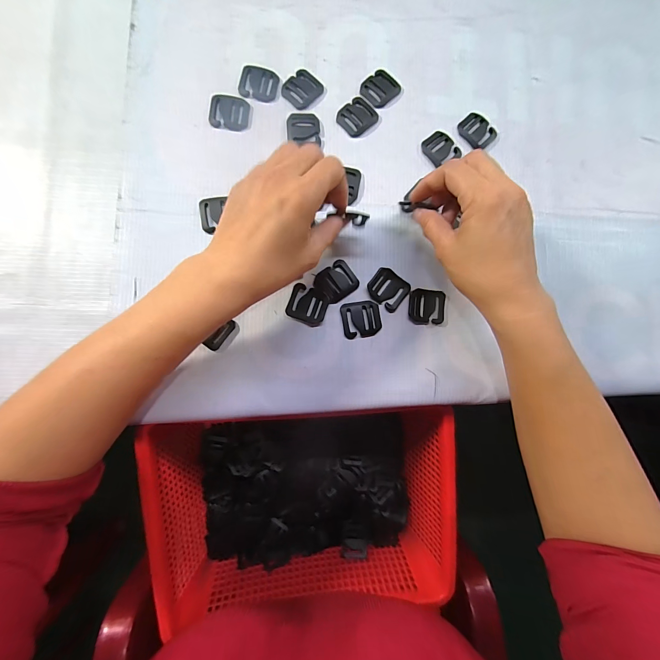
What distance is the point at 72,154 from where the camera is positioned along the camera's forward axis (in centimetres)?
28.2

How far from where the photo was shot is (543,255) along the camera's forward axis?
1.015ft

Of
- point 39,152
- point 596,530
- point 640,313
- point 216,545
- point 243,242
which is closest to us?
point 243,242

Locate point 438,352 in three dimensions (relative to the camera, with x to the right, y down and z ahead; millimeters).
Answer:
(99, 20, 288)

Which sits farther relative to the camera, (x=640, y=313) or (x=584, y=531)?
(x=640, y=313)

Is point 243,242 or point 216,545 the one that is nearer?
point 243,242

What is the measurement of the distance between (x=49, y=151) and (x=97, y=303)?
5.76 inches

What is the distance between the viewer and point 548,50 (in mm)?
331

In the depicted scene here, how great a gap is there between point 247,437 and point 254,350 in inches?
6.08

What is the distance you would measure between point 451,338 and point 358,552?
0.935 ft

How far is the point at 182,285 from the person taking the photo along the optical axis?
19.5cm

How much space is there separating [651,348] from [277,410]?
36.7 centimetres

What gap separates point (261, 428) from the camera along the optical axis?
378 mm

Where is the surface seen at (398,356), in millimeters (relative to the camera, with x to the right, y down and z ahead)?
(61, 24, 284)

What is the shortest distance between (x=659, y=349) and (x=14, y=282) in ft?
1.958

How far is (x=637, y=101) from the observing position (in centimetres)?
33.2

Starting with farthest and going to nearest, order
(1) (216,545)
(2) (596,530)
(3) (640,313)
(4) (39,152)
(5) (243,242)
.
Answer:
(1) (216,545)
(3) (640,313)
(4) (39,152)
(2) (596,530)
(5) (243,242)

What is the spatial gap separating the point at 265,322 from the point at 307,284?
0.166 feet

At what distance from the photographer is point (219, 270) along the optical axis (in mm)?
197

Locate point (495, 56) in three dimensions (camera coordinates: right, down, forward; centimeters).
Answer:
(17.2, -28.3, 32.6)

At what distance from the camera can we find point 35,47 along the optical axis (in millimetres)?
286

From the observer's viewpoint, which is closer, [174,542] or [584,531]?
[584,531]

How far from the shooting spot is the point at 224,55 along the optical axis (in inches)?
11.86
